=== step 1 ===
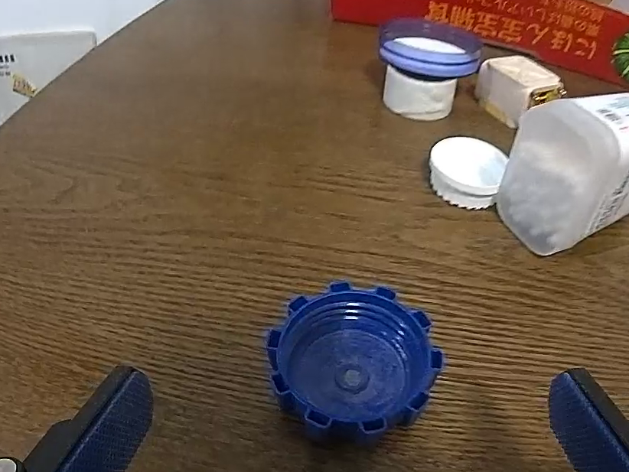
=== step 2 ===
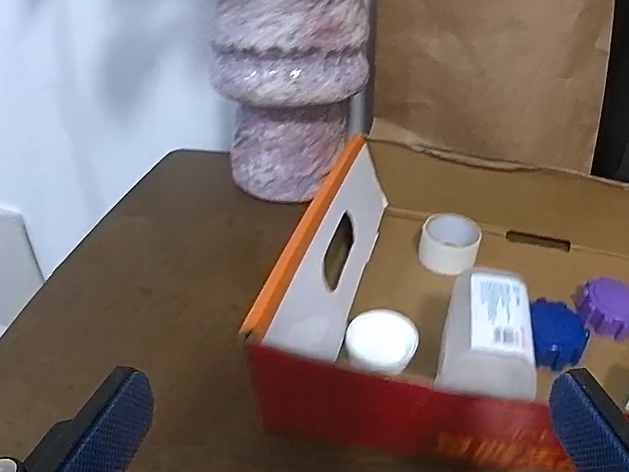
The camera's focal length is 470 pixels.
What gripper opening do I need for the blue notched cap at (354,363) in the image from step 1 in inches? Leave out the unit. 2.0
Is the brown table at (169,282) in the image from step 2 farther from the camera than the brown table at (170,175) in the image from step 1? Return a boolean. true
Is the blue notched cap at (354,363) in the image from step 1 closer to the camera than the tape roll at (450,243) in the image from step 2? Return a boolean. true
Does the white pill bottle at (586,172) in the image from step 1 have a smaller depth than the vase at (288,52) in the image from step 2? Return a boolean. true
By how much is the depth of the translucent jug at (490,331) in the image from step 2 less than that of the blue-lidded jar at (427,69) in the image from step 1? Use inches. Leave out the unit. 2.4
